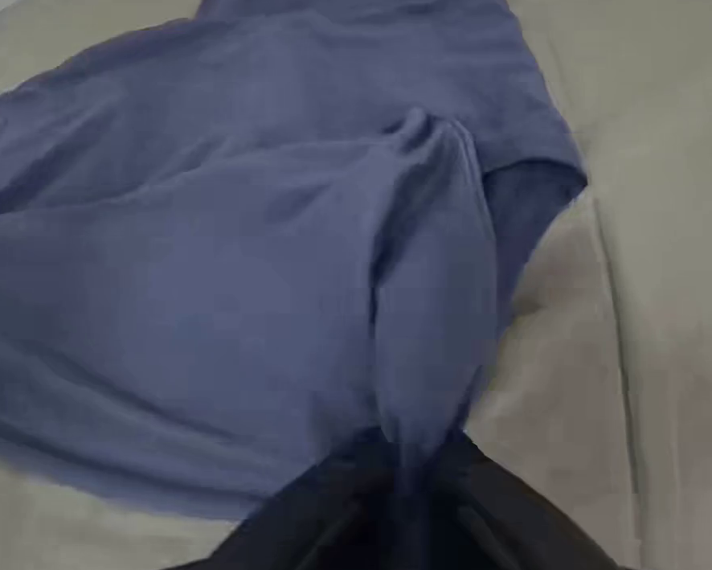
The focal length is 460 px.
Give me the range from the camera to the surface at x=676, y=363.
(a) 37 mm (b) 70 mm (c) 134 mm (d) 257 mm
c
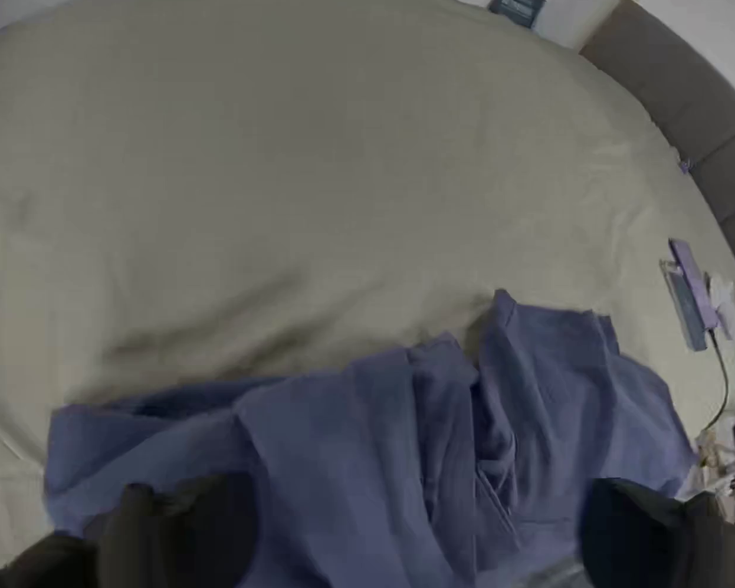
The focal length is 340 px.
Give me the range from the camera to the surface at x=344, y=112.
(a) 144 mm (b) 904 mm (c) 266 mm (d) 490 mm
c
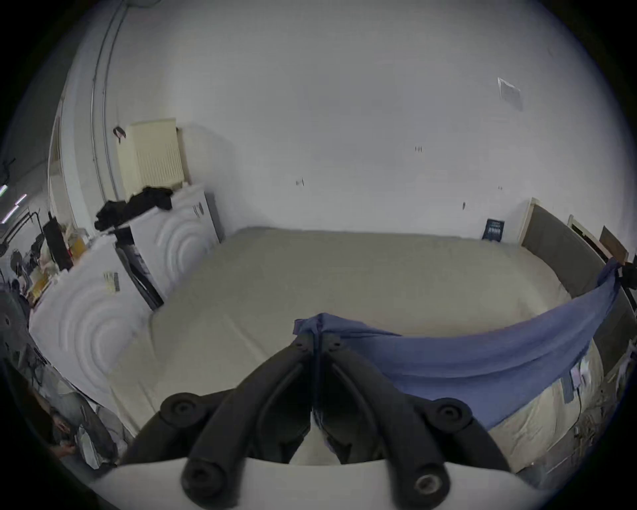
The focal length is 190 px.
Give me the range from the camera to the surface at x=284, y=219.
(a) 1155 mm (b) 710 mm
a
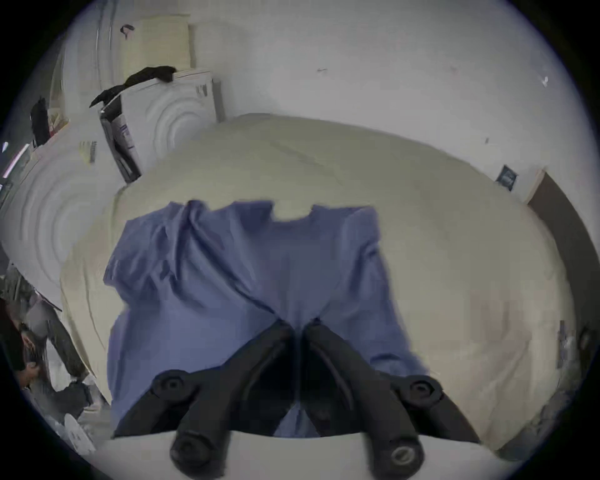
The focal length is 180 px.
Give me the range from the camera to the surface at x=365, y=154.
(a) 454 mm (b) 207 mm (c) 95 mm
a
